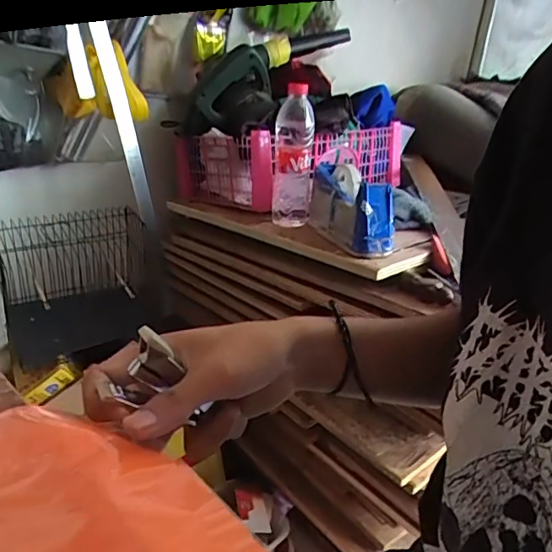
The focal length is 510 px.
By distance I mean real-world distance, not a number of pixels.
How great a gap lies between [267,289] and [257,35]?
1.641ft

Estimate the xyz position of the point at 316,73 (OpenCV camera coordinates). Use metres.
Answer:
(0.084, -0.425, 1.074)

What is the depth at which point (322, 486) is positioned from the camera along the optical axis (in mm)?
982

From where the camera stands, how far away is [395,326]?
1.264 ft

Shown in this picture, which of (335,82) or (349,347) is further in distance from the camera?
(335,82)

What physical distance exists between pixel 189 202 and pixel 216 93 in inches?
9.63

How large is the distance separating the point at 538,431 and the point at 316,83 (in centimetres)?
93.5

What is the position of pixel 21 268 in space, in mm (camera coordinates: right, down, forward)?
(-405, -11, 816)

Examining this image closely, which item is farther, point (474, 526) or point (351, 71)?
point (351, 71)

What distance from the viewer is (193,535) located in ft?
0.735

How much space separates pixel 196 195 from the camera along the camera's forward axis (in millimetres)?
1035

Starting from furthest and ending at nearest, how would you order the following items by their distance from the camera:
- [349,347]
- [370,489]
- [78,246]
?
[370,489] → [78,246] → [349,347]

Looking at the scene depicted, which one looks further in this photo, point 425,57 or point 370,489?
point 425,57

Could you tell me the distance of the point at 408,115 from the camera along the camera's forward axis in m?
1.153

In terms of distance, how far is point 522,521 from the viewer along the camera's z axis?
0.911 ft

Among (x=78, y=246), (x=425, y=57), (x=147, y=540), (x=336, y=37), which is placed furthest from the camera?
(x=425, y=57)

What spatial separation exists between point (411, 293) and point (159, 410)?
51.7 cm

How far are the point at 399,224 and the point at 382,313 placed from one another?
0.586 feet

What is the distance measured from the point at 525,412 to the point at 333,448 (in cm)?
68.2

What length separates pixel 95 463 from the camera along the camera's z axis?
245mm

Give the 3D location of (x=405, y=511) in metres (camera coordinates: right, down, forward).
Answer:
(0.209, 0.379, 0.826)

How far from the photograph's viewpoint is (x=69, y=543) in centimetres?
20.7

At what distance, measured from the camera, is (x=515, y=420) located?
0.280 meters
